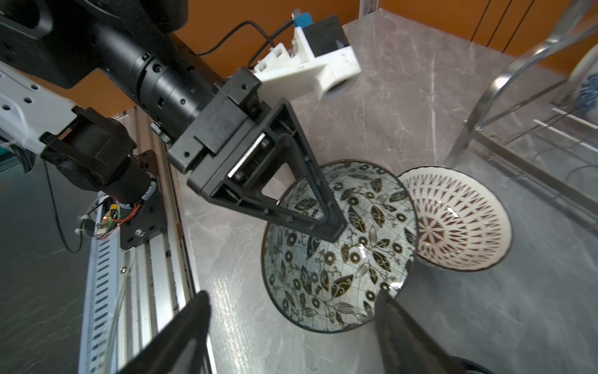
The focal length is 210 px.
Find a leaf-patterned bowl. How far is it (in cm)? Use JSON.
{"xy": [325, 279], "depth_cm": 17.2}
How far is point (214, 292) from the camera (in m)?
0.273
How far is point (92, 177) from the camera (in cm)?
29.0
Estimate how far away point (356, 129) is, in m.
0.397
